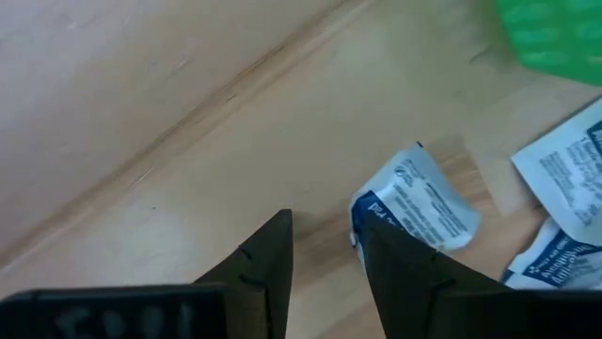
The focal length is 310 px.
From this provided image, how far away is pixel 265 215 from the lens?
0.365ft

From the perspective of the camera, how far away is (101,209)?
4.19 inches

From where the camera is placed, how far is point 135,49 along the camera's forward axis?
9.3 cm

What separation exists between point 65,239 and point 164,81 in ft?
0.224

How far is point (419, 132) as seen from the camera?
107 millimetres

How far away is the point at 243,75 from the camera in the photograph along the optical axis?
9.7 cm

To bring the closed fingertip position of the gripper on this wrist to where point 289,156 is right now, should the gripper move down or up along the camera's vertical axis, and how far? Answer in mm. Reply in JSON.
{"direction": "up", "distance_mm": 24}

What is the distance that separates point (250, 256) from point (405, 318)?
0.040 meters

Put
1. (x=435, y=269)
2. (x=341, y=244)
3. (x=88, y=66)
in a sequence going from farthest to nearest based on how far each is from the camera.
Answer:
(x=341, y=244) → (x=88, y=66) → (x=435, y=269)

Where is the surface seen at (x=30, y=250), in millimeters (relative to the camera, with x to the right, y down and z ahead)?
(-98, 28, 108)

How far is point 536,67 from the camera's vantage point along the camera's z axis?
0.316 ft

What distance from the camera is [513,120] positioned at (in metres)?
0.108

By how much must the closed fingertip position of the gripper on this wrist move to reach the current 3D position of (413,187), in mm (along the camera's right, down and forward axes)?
(30, -13, 2)

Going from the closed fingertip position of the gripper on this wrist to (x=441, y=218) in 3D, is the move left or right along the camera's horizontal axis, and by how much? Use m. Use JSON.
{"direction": "right", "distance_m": 0.042}

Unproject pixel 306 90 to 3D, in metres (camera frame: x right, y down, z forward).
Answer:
(0.001, -0.027, 0.100)

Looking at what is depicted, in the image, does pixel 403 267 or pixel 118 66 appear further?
pixel 118 66

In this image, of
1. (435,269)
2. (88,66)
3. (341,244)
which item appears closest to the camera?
(435,269)

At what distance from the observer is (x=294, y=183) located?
10.9 cm

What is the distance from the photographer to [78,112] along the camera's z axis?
0.097 metres

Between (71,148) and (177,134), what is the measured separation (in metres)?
0.035

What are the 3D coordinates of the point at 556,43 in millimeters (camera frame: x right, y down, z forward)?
(69, -35, 82)

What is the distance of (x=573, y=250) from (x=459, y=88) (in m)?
0.083

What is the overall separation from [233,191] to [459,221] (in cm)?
8.6

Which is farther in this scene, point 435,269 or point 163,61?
point 163,61

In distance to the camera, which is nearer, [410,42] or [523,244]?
[410,42]

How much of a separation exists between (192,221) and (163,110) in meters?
0.040

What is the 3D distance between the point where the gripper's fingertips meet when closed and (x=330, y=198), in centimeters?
1.0
